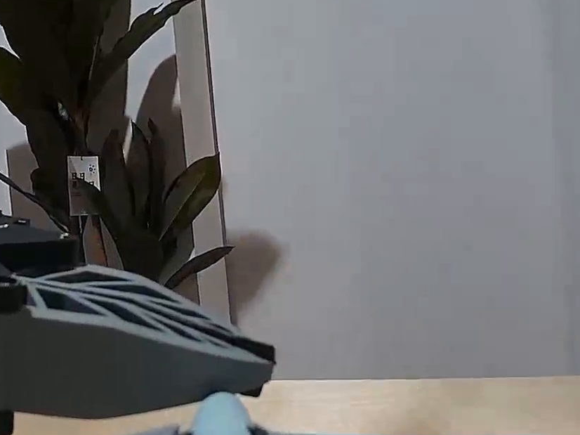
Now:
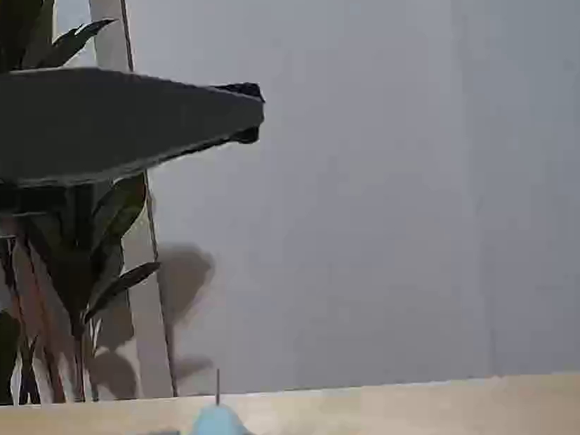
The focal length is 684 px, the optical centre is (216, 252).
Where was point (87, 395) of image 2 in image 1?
hidden
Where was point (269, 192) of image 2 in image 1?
[346, 178]
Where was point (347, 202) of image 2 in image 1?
[425, 194]
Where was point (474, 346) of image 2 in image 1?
[550, 347]
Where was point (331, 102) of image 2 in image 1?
[411, 90]
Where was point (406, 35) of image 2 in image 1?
[493, 23]
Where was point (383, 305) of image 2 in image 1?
[457, 301]
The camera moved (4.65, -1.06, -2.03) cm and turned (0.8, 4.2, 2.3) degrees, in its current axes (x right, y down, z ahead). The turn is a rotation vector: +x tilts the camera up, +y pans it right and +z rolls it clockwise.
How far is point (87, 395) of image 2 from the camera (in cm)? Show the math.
In image 1: hidden, so can't triangulate
Estimated depth ≈ 159.8 cm
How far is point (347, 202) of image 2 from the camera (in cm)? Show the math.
In image 1: (425, 194)
Lens distortion: small
Without the rotation = (425, 194) rotated by (-0.8, -4.2, -2.3) degrees = (369, 197)
Parallax in x = 369 − 347 = 22 px
Pixels from centre = 369 − 216 = 153 px
Depth = (focal length × move right − pixels from centre × move ahead) ÷ parallax = (684 × 4.65 − 153 × (-2.03)) ÷ 22 = (3180.6 − (-310.59)) ÷ 22 = 3491.19 ÷ 22 = 158.7 cm
